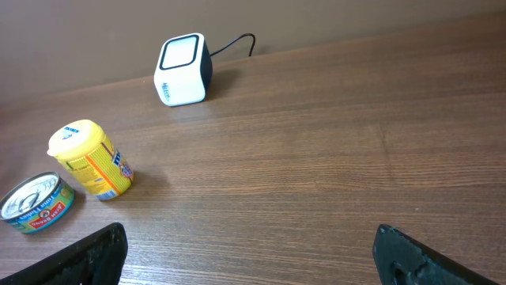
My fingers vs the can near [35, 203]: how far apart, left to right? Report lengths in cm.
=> 25.9 centimeters left.
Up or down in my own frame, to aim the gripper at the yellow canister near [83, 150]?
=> Down.
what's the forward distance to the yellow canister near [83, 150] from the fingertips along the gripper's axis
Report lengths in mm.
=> 174 millimeters.
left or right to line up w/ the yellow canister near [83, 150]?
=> Left.
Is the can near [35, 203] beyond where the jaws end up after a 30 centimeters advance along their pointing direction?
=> No.
